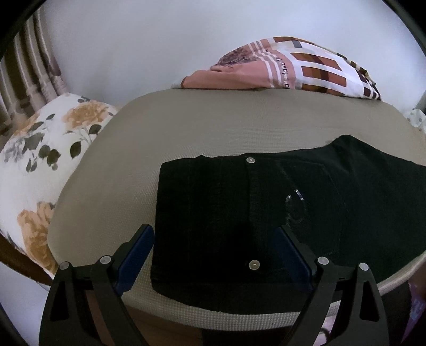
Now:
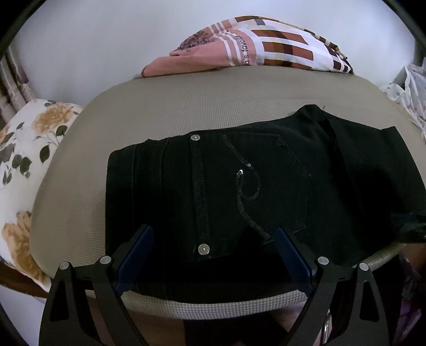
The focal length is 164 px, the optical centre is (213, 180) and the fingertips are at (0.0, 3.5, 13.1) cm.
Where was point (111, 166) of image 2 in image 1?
[164, 176]
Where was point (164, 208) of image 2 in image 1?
[221, 225]
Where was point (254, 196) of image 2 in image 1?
[299, 220]
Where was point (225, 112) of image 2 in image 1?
[269, 135]
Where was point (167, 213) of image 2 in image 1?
[223, 229]
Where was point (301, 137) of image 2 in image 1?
[340, 168]
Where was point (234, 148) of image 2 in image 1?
[286, 174]
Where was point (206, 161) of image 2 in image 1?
[261, 184]
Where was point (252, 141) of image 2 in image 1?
[301, 169]
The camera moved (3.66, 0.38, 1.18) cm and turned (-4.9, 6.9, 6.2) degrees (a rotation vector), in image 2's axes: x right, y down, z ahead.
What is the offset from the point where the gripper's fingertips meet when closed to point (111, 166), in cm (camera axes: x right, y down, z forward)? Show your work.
Same point in image 1: (164, 176)
Lens distortion: too large to triangulate
Depth ≈ 15.8 cm
Right of the camera ≈ -11.5 cm
Down from the camera ≈ -1.6 cm
Offset = (right, down, depth) - fingertips = (-11.5, -1.6, 15.8) - (0.0, 3.5, 13.1) = (-11.5, -5.1, 2.7) cm
Between the fingers? no
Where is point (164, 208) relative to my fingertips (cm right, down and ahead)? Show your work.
Same point in image 1: (221, 225)
Lens distortion: small
Without the rotation = (221, 225) rotated by (4.9, -6.9, -6.2) degrees = (205, 210)
Disparity in x = 205 - 164 = 41 px
Pixels from centre = 205 - 213 = -8 px
Depth = (focal length * move right - pixels from centre * move ahead) / disparity = (164 * 3.66 - (-8) * 1.18) / 41 = (600.24 - (-9.44)) / 41 = 609.68 / 41 = 14.9 cm
Right of the camera ≈ -4.6 cm
Down from the camera ≈ 2.7 cm
Offset = (right, down, depth) - fingertips = (-4.6, 2.7, 14.9) - (0.0, 3.5, 13.1) = (-4.6, -0.8, 1.8) cm
Between the fingers? no
